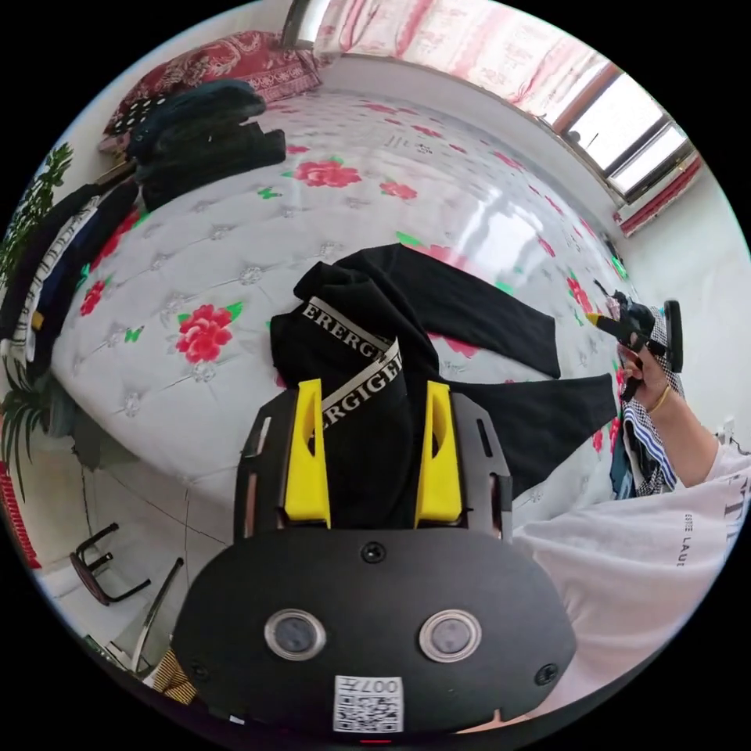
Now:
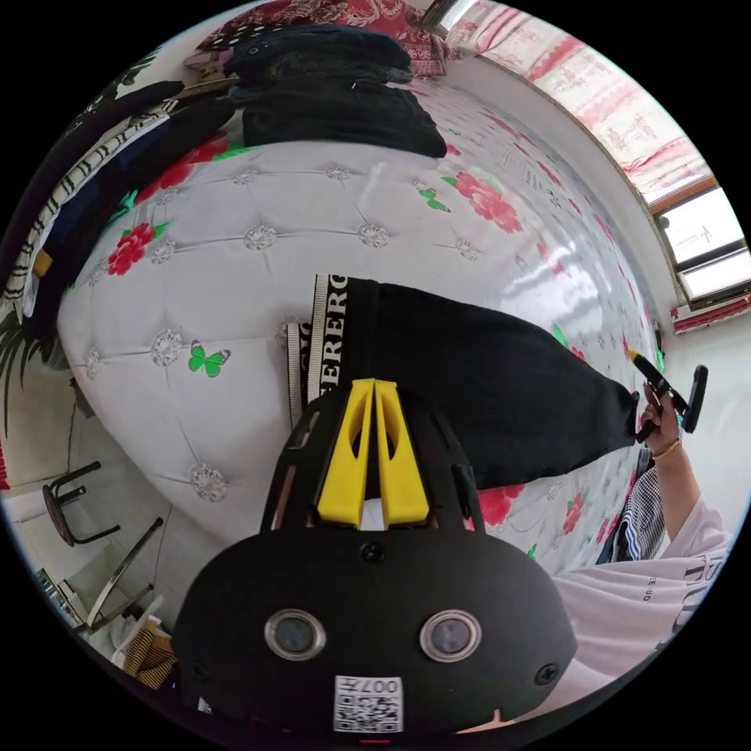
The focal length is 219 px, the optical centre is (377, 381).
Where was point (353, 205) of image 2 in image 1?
[208, 222]
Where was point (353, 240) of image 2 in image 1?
[206, 242]
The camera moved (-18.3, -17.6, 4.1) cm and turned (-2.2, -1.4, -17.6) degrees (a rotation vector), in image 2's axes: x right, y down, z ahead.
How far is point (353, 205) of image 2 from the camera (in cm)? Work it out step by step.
Match in image 1: (208, 222)
Lens distortion: too large to triangulate
Depth by eye ≈ 23.5 cm
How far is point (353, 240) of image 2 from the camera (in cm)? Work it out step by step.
Match in image 1: (206, 242)
Lens distortion: too large to triangulate
Depth by eye ≈ 22.9 cm
